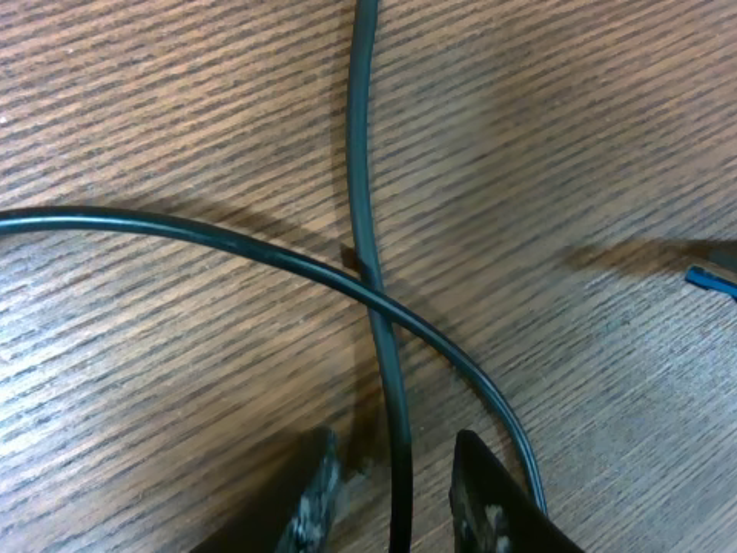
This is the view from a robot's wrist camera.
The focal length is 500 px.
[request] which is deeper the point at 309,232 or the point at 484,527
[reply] the point at 309,232
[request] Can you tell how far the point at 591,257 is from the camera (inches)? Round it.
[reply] 5 inches
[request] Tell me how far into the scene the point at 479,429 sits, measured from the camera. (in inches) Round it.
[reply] 4 inches
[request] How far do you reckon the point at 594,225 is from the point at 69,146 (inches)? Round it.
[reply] 4 inches
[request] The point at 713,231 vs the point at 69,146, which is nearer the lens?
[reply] the point at 69,146
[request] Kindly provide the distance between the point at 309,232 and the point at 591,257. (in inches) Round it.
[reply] 3 inches
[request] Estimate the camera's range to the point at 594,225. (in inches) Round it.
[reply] 5 inches
